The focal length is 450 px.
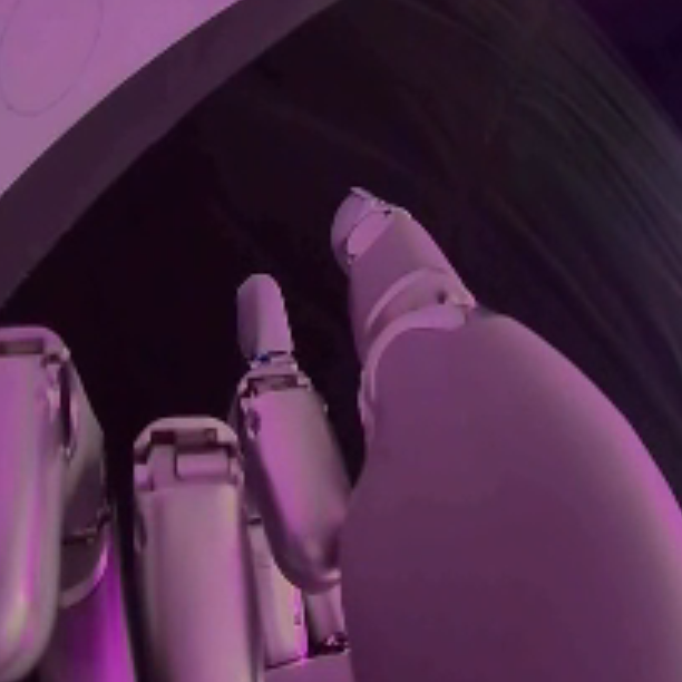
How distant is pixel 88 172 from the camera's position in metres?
0.27

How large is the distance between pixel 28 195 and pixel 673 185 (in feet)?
7.76

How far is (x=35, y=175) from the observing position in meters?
0.22

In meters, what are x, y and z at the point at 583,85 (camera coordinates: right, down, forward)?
(0.988, -0.879, 1.608)

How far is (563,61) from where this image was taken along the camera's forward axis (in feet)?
5.26

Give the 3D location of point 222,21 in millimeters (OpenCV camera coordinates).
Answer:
(-95, -200, 317)

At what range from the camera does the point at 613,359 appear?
0.98m

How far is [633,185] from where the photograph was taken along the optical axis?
1.46 meters

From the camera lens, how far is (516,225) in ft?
3.27

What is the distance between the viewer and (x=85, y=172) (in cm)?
26.7

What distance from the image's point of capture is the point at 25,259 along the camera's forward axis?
0.25 metres

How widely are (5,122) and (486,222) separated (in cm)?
92.1

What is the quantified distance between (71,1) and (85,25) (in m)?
0.02

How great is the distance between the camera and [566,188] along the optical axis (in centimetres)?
118.6

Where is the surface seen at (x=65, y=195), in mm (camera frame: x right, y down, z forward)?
(-178, -77, 258)
